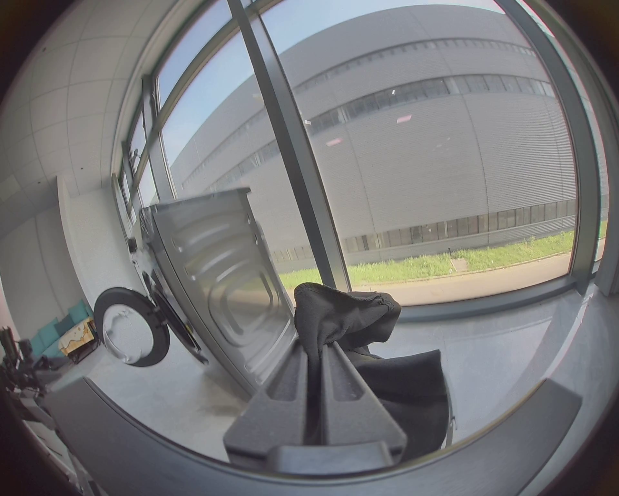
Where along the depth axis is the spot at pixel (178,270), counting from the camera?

36.2 cm

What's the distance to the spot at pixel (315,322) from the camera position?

8.2 cm

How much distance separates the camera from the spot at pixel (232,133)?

82.5 cm

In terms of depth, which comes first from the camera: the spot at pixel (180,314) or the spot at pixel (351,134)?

the spot at pixel (180,314)

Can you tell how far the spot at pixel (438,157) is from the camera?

50.4 cm

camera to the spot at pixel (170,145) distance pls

116.7 cm

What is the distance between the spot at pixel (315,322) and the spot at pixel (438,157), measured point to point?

76.1 cm

